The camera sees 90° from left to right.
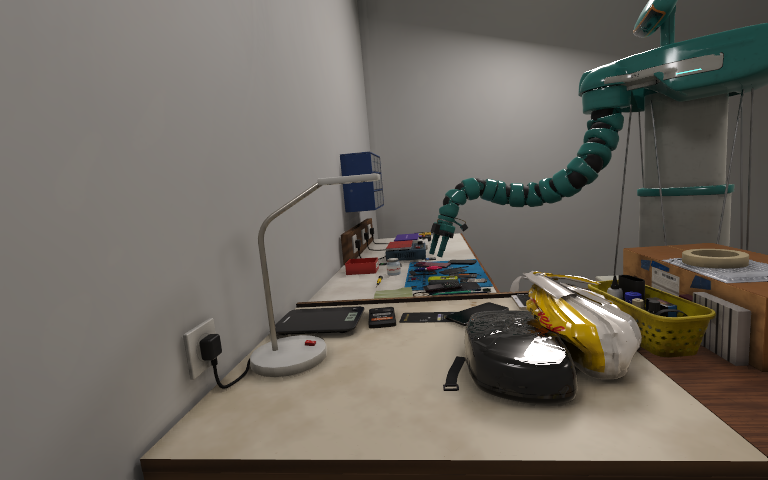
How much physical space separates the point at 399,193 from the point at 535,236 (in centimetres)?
112.6

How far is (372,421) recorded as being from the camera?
577mm

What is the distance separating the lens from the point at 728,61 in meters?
1.114

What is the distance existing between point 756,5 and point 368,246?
3122 millimetres

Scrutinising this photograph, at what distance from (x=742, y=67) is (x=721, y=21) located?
2271 mm

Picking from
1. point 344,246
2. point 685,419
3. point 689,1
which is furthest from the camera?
point 689,1

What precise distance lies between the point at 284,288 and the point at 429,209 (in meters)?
2.092

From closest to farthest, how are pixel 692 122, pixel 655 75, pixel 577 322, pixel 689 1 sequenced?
pixel 577 322, pixel 655 75, pixel 692 122, pixel 689 1

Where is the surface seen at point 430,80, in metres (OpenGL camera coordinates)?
(0.356, 1.220, -2.919)

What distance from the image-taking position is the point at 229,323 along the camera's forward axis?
31.97 inches

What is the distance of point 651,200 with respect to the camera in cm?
148.1

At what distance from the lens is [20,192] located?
41.4 cm

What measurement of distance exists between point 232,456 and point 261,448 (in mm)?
38

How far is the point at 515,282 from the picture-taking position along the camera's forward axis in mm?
893

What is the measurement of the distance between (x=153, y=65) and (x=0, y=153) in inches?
12.23

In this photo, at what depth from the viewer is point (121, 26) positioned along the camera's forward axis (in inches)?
22.49

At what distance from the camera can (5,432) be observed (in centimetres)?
38.4

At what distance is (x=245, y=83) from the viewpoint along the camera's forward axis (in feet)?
3.157

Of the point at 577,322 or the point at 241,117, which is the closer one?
the point at 577,322

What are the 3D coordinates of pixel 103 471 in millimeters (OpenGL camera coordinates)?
(-361, -298, -491)

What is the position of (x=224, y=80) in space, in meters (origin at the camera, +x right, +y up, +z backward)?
(-0.359, 0.359, -0.860)

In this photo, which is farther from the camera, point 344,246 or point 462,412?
point 344,246

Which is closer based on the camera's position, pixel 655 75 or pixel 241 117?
pixel 241 117
